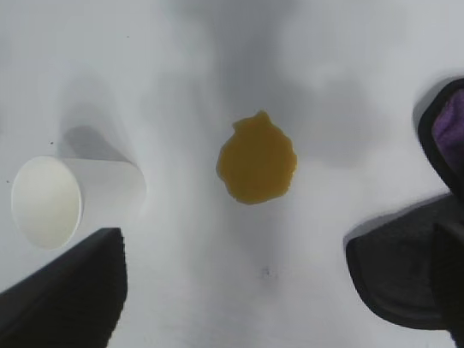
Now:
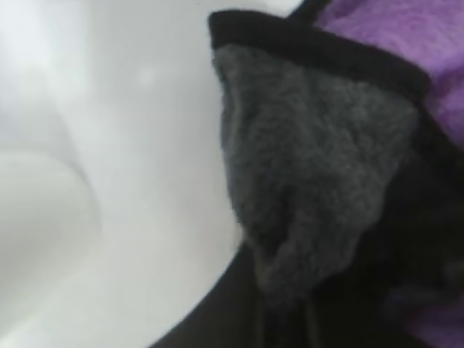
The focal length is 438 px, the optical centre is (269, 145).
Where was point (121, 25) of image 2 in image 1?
[144, 111]
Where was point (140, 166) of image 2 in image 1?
[151, 164]
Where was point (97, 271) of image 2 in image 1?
[136, 207]
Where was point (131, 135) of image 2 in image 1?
[148, 152]
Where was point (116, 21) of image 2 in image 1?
[142, 110]
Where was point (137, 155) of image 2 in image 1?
[150, 159]
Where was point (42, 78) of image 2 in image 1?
[116, 133]
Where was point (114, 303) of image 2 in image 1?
[143, 219]
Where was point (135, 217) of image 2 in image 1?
[150, 184]
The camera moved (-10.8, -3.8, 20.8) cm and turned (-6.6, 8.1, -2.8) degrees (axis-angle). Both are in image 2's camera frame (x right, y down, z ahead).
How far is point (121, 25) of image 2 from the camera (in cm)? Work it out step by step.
Match in image 1: (144, 111)
Lens distortion: small
Without the rotation = (144, 111) rotated by (6.6, -8.1, 2.8) degrees = (74, 48)
Disparity in x = 74 − 121 = -47 px
Pixels from centre = 74 − 269 = -195 px
Depth = (focal length × move right − pixels from centre × move ahead) / disparity = (438 × (-10.8) − (-195) × 20.8) / (-47) = (-4730.4 − (-4056)) / (-47) = -674.4 / (-47) = 14.3 cm
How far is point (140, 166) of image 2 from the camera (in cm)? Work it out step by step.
Match in image 1: (151, 164)
Lens distortion: small
Without the rotation = (151, 164) rotated by (6.6, -8.1, 2.8) degrees = (81, 105)
Disparity in y = 105 − 166 = -61 px
Pixels from centre = 105 − 145 = -40 px
Depth = (focal length × move down − pixels from centre × move ahead) / disparity = (438 × (-3.8) − (-40) × 20.8) / (-61) = (-1664.4 − (-832)) / (-61) = -832.4 / (-61) = 13.6 cm
